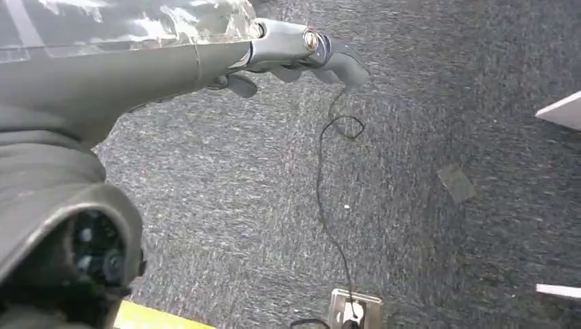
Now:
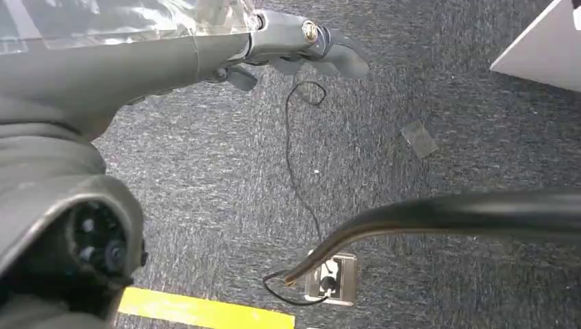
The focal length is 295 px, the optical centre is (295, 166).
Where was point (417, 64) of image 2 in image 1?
[458, 104]
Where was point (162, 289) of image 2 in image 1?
[178, 313]
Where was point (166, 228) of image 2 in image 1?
[189, 250]
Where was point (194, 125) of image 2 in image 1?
[226, 147]
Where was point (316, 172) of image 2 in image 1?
[346, 207]
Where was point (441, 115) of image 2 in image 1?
[481, 160]
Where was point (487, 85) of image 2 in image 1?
[532, 132]
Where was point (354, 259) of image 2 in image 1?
[380, 304]
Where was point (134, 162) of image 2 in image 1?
[163, 178]
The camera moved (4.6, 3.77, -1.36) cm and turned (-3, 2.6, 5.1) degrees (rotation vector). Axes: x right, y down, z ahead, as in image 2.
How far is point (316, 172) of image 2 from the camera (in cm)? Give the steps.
In image 1: (346, 207)
Lens distortion: small
Without the rotation = (346, 207) rotated by (3, -2.6, -5.1) degrees = (335, 187)
Parallax in x = 335 - 316 = 19 px
Pixels from centre = 335 - 295 = 40 px
Depth = (focal length × move right - pixels from centre × move ahead) / parallax = (295 × 4.6 - 40 × (-1.36)) / 19 = (1357 - (-54.4)) / 19 = 1411.4 / 19 = 74.3 cm
